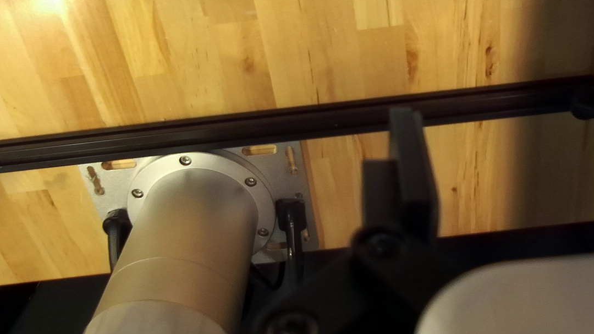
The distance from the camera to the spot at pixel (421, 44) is 0.431m.
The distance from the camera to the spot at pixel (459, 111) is 0.448m.
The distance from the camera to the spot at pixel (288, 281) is 0.552m.
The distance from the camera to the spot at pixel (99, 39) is 0.444m.
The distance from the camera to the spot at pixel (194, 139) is 0.480m.
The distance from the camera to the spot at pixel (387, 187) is 0.124m.
